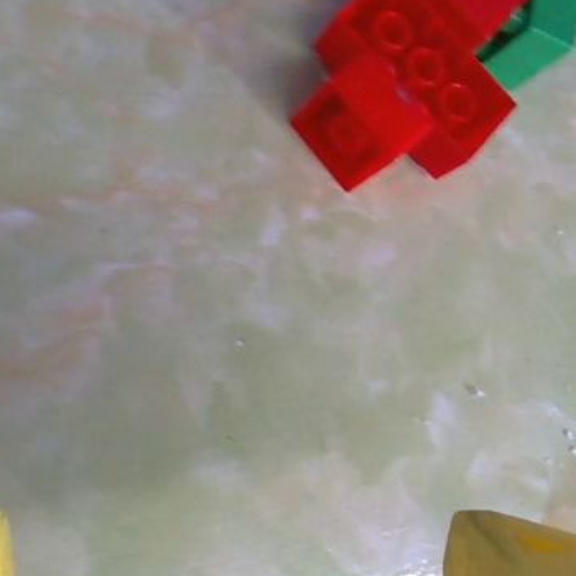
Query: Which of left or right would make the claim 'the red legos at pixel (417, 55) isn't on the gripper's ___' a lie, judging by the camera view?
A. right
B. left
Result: A. right
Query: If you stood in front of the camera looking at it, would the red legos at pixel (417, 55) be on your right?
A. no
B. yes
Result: A. no
